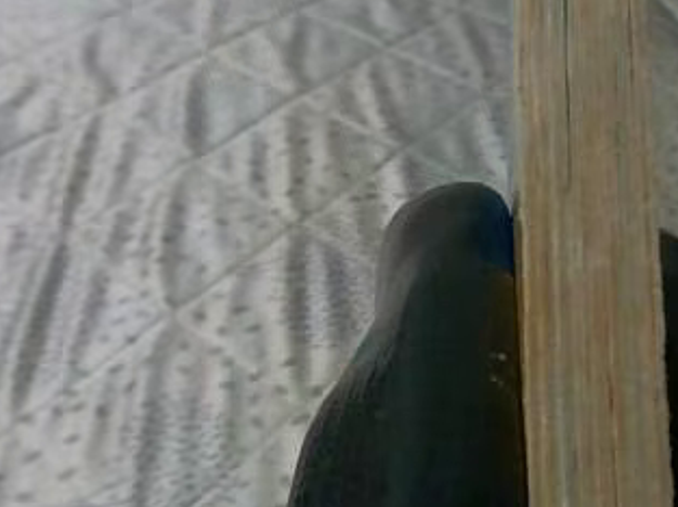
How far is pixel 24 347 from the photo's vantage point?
498mm

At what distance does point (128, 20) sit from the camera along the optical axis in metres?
0.726

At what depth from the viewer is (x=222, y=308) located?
507 mm

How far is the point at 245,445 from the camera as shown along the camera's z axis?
1.466 feet

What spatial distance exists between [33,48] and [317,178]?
0.270 meters

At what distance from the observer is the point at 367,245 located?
538 mm

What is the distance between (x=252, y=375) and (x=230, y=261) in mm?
85

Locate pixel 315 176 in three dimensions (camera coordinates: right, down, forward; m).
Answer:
(-0.014, -0.051, 0.583)

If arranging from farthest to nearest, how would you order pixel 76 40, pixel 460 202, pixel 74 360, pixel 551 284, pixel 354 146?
pixel 76 40
pixel 354 146
pixel 74 360
pixel 460 202
pixel 551 284

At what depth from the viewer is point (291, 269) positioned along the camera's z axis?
1.727 ft

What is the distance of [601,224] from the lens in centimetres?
6.2

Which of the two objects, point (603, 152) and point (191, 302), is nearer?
point (603, 152)

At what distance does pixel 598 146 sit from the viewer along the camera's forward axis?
6.4 centimetres

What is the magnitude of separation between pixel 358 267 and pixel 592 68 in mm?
460

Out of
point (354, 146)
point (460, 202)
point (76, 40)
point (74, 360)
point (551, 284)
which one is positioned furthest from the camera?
point (76, 40)

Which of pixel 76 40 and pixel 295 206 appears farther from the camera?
pixel 76 40

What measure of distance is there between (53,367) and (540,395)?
1.500ft

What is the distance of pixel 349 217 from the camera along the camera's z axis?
555mm

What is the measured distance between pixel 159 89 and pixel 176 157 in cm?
8.1

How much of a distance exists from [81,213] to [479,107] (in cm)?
27.7

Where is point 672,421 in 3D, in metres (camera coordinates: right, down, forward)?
(0.025, 0.013, 0.063)

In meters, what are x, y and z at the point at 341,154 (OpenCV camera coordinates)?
(0.003, -0.067, 0.599)

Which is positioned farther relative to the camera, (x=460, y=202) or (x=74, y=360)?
(x=74, y=360)
